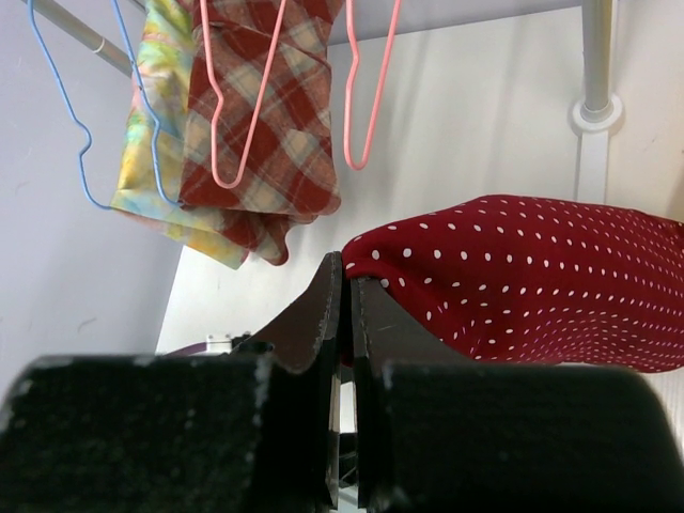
Give the 3D distance separating the spot at pixel <120, 286> and the spot at pixel <423, 141>. Use metres. Just the number. -> 0.620
Could you estimate how far the spot at pixel <120, 286> is from the camera (metres)? Just the number. -> 0.797
Find the depth of the spot at pixel <81, 71>. Use metres. Just the number. -> 0.712
Guess how far the spot at pixel <423, 141> is from the lens. Use metres. Just the number. -> 0.722
